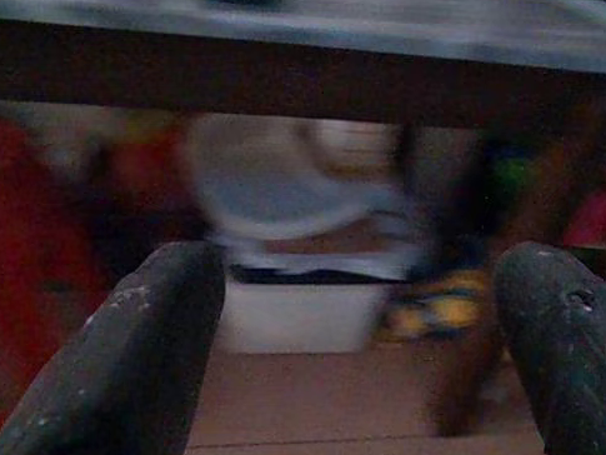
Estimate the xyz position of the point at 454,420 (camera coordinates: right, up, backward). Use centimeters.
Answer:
(25.4, -32.5, -83.4)

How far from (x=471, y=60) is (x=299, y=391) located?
652 millimetres

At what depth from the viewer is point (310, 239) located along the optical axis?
0.851m

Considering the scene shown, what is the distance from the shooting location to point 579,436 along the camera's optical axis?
6.6cm

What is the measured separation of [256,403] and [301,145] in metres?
0.490

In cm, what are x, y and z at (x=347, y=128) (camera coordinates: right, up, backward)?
(8.7, 19.0, -97.9)

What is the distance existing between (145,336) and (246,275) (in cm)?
77.6

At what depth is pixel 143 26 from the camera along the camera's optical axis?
0.380 m

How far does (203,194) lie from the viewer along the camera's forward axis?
2.939 feet

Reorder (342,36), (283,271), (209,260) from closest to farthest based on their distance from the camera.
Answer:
(209,260), (342,36), (283,271)

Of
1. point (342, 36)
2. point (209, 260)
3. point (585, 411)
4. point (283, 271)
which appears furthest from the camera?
point (283, 271)

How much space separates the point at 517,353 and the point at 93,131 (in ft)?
3.012

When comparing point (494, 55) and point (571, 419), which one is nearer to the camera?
point (571, 419)

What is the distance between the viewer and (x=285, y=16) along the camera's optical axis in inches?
15.79

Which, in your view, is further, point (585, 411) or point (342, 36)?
point (342, 36)

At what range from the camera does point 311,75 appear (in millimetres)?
416

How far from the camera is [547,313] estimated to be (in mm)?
78

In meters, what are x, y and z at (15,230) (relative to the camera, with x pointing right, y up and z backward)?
(-0.288, -0.003, -0.523)

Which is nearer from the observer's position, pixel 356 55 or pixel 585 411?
pixel 585 411

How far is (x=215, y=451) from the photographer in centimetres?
78.1

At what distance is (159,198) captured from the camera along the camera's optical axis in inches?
37.58

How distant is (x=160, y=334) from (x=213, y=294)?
2.6cm

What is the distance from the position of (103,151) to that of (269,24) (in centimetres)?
61.9
